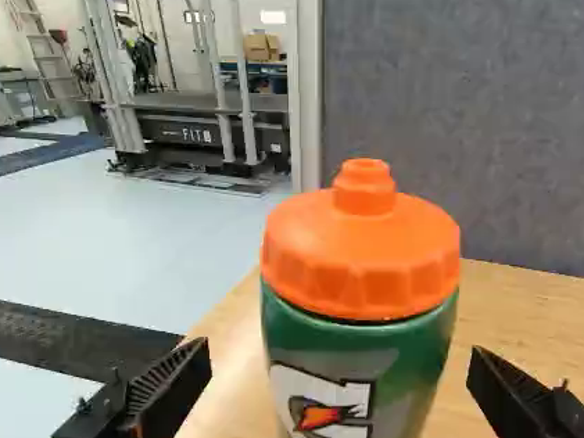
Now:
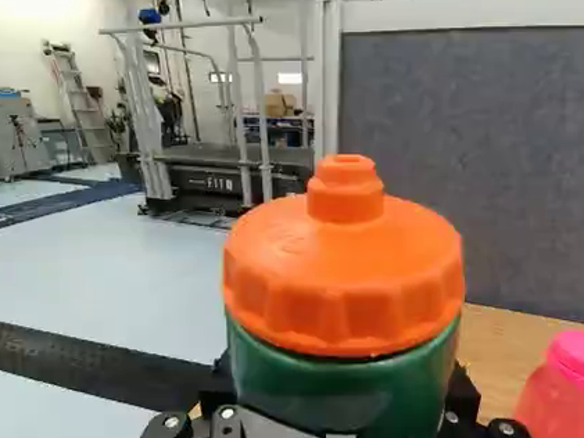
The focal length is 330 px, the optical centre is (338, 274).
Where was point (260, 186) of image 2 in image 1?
[241, 137]
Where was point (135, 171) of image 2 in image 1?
[101, 121]
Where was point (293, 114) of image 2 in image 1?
[278, 58]
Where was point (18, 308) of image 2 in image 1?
out of view
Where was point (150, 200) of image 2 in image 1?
[121, 154]
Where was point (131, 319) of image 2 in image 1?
[98, 286]
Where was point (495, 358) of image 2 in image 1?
[546, 342]
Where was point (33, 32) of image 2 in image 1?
out of view
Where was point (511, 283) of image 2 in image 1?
[556, 236]
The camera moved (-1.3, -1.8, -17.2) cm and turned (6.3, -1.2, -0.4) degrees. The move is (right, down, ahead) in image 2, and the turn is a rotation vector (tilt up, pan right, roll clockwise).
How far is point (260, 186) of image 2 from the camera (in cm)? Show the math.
Match in image 1: (241, 137)
Lens distortion: small
With the camera's turn undone = (241, 137) rotated by (-6.3, 1.2, 0.4) degrees = (253, 178)
Disparity in y = 178 - 186 = -8 px, too small to triangulate
Estimated depth ~ 273.6 cm
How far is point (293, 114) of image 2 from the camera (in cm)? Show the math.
Match in image 1: (278, 58)
Lens distortion: small
With the camera's turn undone = (278, 58) rotated by (-6.3, 1.2, 0.4) degrees = (290, 107)
Disparity in y = 107 - 114 = -7 px, too small to triangulate
Estimated depth ~ 504.4 cm
